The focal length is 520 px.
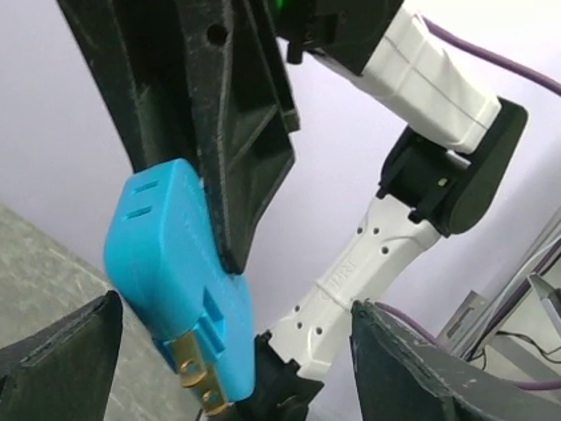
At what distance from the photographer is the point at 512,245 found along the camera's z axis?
811mm

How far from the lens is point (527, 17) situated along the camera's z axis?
29.86 inches

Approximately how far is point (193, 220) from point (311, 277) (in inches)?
27.15

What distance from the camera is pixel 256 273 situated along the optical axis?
83.0 centimetres

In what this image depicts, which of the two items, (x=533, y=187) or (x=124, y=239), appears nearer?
(x=124, y=239)

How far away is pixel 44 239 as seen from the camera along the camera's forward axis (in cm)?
78.5

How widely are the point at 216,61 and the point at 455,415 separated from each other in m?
0.141

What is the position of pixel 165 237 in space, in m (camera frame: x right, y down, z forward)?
(-0.027, 0.007, 0.123)

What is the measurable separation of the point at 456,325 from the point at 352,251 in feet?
1.317

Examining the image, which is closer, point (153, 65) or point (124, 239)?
point (124, 239)

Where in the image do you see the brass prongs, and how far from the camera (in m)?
(204, 371), 0.133 m

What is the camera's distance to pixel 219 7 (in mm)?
179

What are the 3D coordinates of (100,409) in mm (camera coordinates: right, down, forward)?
(-46, 51, 127)

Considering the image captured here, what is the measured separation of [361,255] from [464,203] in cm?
10.4

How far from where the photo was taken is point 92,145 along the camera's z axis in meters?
0.810

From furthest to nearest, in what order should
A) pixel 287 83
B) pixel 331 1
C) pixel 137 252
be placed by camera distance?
1. pixel 331 1
2. pixel 287 83
3. pixel 137 252

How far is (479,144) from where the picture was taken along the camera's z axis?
461 mm

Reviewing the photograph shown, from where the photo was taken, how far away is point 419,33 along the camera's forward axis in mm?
360
